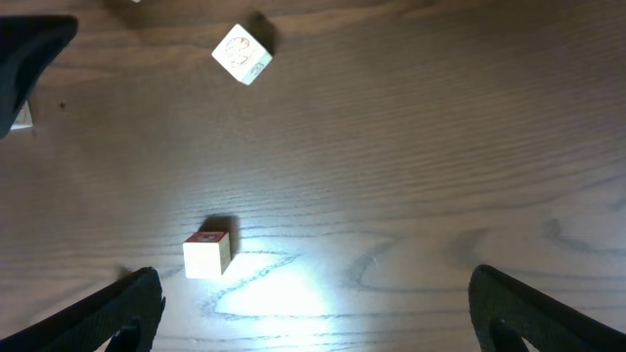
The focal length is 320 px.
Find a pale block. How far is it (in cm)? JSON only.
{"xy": [207, 244], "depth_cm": 25.4}
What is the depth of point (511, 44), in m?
0.248
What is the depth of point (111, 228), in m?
0.291
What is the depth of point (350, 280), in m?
0.283
